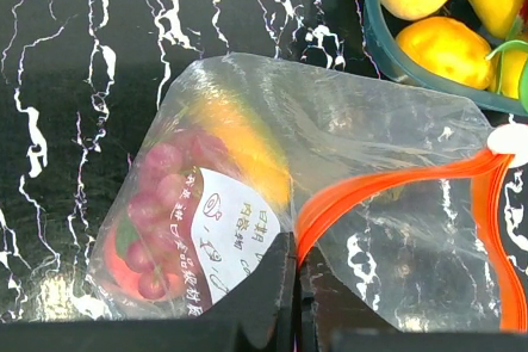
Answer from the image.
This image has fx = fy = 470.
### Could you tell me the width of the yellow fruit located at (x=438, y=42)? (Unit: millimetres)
50

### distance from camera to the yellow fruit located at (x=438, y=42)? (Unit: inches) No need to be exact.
15

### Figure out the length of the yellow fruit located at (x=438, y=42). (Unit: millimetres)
86

